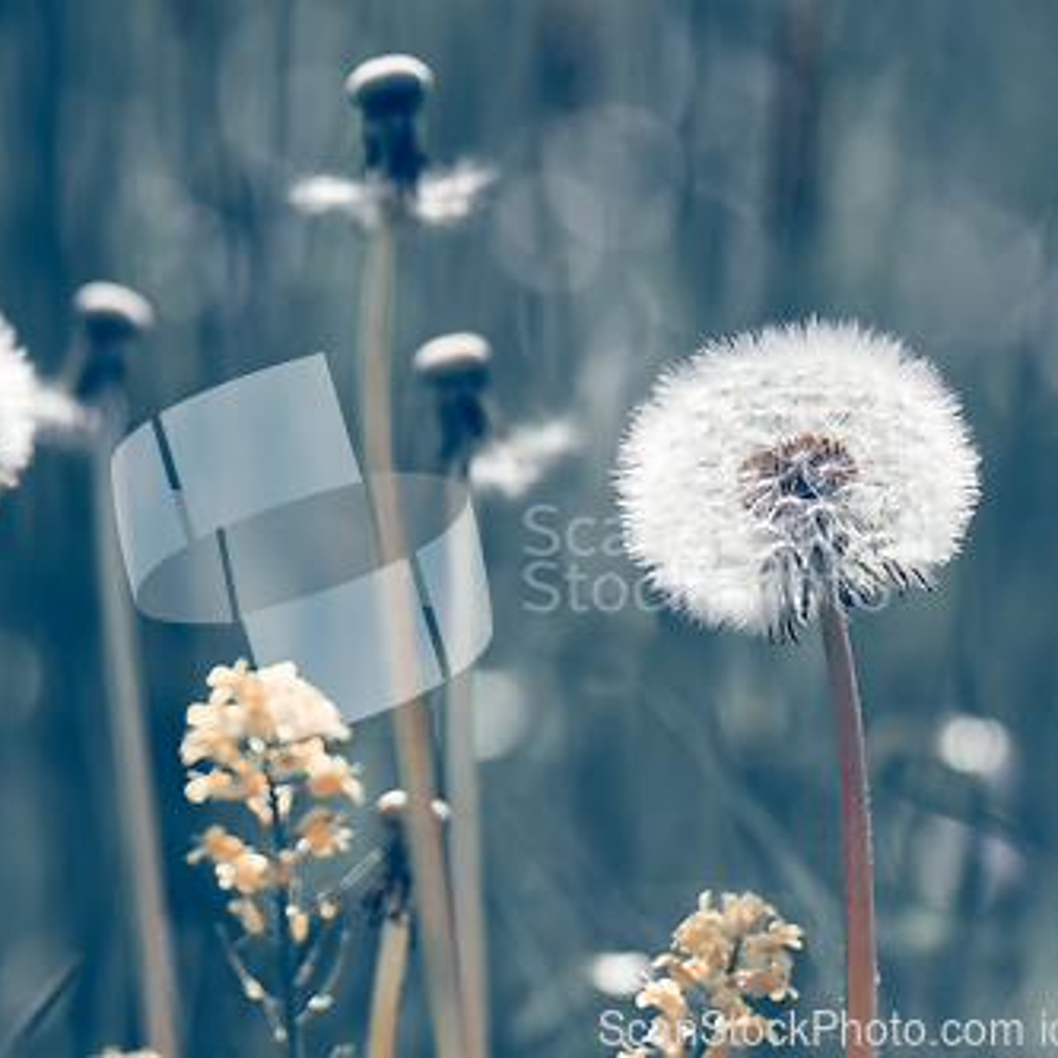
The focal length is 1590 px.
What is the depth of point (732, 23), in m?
0.291
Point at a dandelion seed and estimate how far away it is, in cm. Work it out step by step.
Pixel: (795, 474)
Edge pixels: (624, 519), (967, 433)
Size in pixels = √((967 - 624)² + (519 - 433)²) = 354 px
Actual size ≈ 4.2 cm
Distance = focal length × actual size / size in pixels = 1590 × 4.2 / 354 = 18.9 cm
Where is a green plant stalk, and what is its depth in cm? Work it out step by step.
Pixel: (131, 757)
Edge pixels: (100, 401), (163, 1056)
Size in pixels = √((163 - 100)² + (1056 - 401)²) = 658 px
Actual size ≈ 9.8 cm
Distance = focal length × actual size / size in pixels = 1590 × 9.8 / 658 = 23.7 cm
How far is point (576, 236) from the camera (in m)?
0.288
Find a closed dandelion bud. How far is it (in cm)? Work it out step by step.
Pixel: (459, 392)
Edge pixels: (452, 335), (465, 465)
Size in pixels = √((465 - 452)² + (465 - 335)²) = 131 px
Actual size ≈ 1.8 cm
Distance = focal length × actual size / size in pixels = 1590 × 1.8 / 131 = 21.8 cm
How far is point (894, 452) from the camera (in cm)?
18.7
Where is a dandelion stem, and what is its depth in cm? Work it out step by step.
Pixel: (853, 837)
Edge pixels: (834, 602), (865, 1056)
Size in pixels = √((865 - 834)² + (1056 - 602)²) = 455 px
Actual size ≈ 4.9 cm
Distance = focal length × actual size / size in pixels = 1590 × 4.9 / 455 = 17.1 cm
